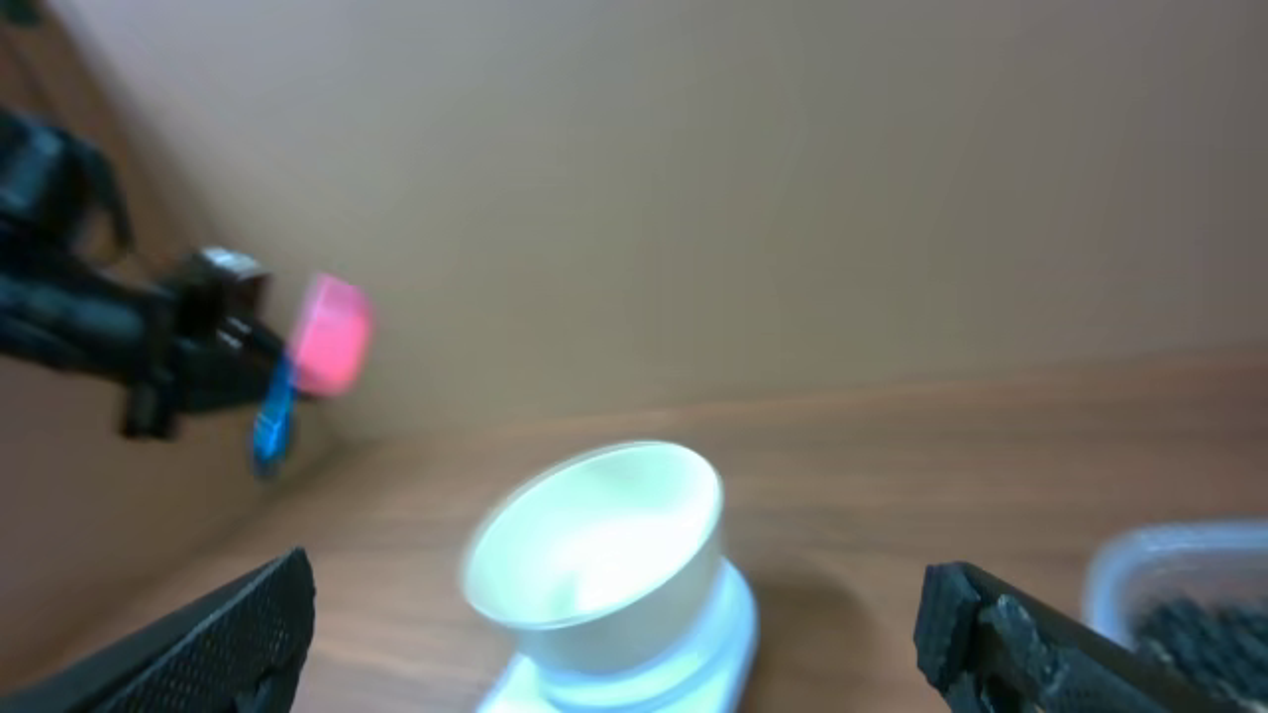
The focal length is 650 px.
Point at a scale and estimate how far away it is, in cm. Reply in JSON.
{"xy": [688, 680], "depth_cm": 35.4}
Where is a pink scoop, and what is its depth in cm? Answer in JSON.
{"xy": [337, 319], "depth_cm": 39.8}
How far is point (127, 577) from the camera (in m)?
0.820
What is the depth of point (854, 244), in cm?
57.4
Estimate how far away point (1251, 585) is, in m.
0.267
